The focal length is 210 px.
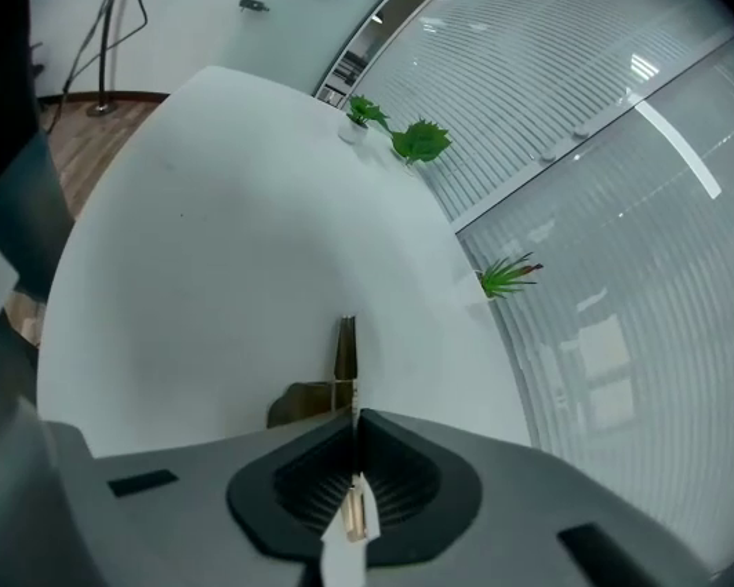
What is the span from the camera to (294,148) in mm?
265

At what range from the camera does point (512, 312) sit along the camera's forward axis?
1.318 feet

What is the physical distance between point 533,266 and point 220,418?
1.721ft

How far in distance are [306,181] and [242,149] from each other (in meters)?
0.090

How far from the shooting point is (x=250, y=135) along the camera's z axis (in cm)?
22.3

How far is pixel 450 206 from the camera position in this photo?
0.525m

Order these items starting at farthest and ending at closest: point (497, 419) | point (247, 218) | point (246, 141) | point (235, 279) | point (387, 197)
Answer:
point (387, 197)
point (497, 419)
point (246, 141)
point (247, 218)
point (235, 279)

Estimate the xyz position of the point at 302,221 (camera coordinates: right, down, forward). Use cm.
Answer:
(-6.5, -7.5, 20.5)

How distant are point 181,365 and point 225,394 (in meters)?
0.032

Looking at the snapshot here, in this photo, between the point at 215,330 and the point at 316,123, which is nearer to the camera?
the point at 215,330

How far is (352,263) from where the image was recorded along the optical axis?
219 millimetres

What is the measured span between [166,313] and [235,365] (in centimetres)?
5.6

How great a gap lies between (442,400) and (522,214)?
429 mm

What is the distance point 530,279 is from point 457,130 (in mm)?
464

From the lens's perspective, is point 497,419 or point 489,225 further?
point 489,225

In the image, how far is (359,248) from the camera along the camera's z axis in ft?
0.780

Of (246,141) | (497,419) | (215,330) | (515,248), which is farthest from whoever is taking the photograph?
(515,248)

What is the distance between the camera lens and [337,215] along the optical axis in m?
0.242

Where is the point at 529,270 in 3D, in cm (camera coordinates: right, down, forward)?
(32.7, -5.1, 36.5)

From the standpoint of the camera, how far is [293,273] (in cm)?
16.9

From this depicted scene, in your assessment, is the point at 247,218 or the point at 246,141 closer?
the point at 247,218

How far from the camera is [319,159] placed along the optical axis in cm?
28.8

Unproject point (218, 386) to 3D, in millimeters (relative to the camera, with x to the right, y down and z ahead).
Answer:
(-88, 54, 99)
